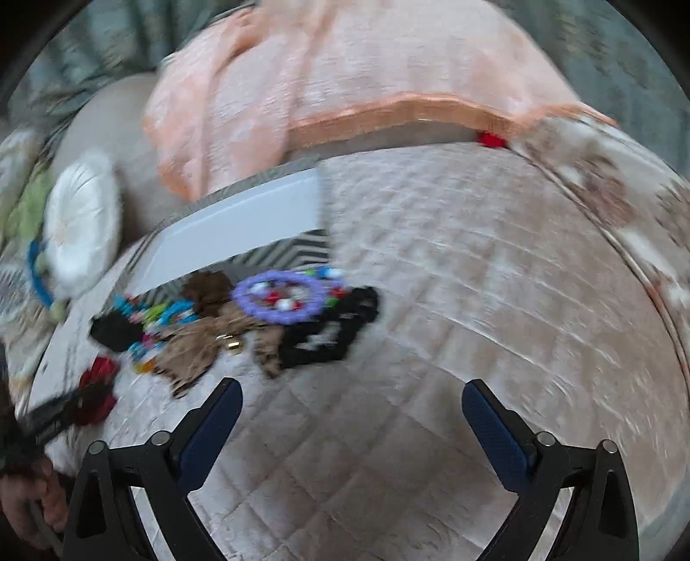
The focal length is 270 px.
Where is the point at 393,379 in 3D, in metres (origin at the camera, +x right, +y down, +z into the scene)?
(0.025, 0.041, 0.141)

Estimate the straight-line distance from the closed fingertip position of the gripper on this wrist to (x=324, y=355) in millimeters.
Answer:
29

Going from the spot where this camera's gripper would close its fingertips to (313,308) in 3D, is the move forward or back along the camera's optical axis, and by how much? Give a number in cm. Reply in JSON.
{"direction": "forward", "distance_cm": 4.4}

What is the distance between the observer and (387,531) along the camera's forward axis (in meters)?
0.085

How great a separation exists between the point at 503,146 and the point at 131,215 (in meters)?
0.849

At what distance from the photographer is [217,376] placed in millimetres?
166

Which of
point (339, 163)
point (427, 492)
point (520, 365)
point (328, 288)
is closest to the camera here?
point (427, 492)

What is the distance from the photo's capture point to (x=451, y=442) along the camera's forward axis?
0.109 metres

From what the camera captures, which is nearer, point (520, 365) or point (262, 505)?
point (262, 505)

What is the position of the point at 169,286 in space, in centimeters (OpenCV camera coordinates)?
(-17.4, -1.8, 21.9)

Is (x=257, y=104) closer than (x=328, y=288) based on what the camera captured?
No

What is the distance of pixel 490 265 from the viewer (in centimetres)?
18.8

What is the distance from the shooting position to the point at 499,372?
0.421ft

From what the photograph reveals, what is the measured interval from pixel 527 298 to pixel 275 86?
453mm

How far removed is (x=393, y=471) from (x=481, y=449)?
0.043 metres

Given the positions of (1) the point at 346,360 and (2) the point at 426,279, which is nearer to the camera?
(1) the point at 346,360

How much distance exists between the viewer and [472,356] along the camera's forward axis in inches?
5.48

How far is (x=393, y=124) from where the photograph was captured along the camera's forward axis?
38.0 cm

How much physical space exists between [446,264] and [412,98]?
13.73 inches

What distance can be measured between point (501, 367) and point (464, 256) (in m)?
0.102

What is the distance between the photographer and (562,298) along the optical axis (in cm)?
15.1

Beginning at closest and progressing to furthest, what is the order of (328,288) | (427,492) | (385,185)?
(427,492)
(328,288)
(385,185)

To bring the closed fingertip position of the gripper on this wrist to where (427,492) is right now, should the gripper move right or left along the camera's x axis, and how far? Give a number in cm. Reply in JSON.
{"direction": "right", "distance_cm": 3.6}

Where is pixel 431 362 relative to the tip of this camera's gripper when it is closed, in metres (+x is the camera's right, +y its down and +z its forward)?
(0.047, -0.004, 0.014)

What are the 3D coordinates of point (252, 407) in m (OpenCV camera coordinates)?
(-0.057, 0.062, 0.144)

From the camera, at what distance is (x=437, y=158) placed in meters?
0.354

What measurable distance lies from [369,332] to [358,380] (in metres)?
0.034
